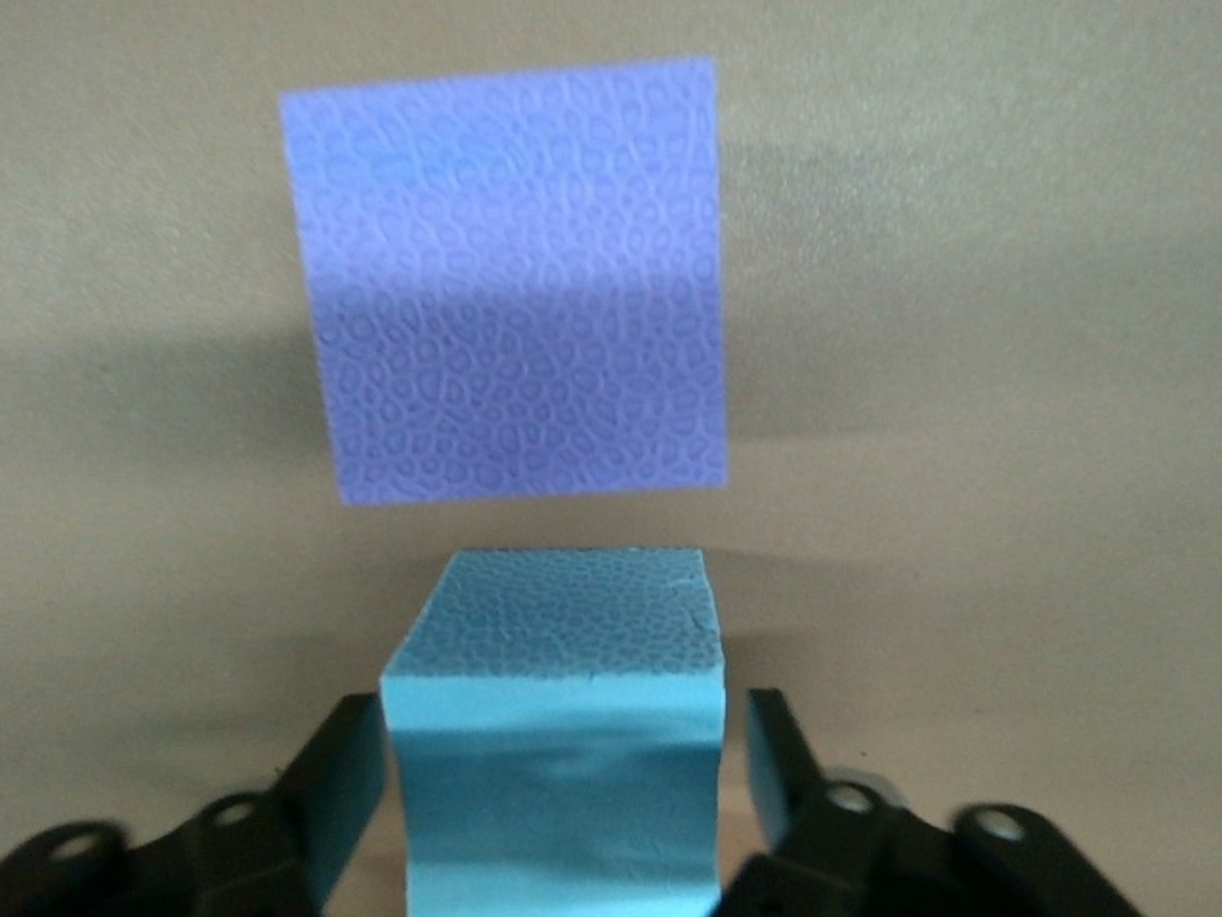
Q: need width of the purple block near x=510, y=239
Measure in millimetres.
A: 89
Q: From this vantage point, how far off is the purple block near x=510, y=239? Measure in millimetres.
A: 157
